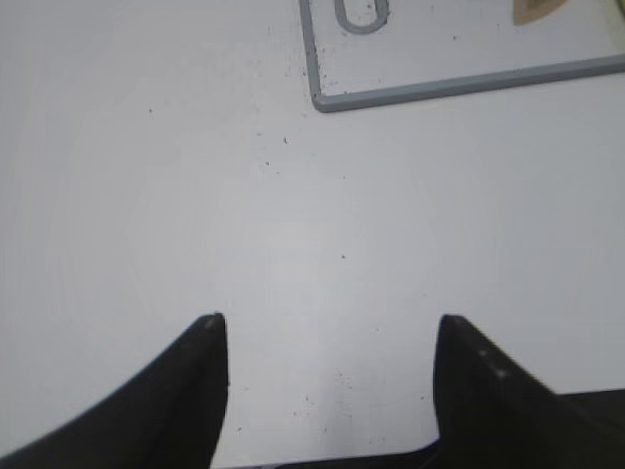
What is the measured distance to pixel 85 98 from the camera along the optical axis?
1.327 feet

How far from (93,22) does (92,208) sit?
0.524 feet

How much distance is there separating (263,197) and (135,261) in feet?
0.323

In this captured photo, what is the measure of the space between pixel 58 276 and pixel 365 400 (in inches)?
8.79

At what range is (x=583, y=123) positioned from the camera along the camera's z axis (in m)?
0.370

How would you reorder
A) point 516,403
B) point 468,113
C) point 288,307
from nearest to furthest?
point 516,403
point 288,307
point 468,113

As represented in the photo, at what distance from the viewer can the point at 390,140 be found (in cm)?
37.8

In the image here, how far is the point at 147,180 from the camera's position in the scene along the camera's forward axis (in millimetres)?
382

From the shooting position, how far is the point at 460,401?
0.101 m

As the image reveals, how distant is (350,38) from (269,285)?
19.7 centimetres

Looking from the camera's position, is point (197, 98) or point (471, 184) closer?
point (471, 184)

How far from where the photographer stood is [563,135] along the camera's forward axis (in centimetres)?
36.9

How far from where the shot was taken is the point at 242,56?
0.405 metres

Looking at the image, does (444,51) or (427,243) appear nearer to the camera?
(427,243)

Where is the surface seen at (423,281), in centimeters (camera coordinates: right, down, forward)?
(7.4, 3.1, 34.7)

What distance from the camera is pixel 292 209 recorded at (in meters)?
0.369

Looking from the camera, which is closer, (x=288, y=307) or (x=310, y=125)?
(x=288, y=307)

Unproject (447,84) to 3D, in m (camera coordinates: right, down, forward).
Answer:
(0.098, -0.109, 0.378)

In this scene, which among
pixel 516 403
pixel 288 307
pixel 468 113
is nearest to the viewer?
pixel 516 403

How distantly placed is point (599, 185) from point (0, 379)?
16.47 inches

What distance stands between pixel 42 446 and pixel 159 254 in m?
0.304

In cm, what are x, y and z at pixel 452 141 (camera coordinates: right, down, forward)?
(10.1, -6.7, 37.4)

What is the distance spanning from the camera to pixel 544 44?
0.381 m
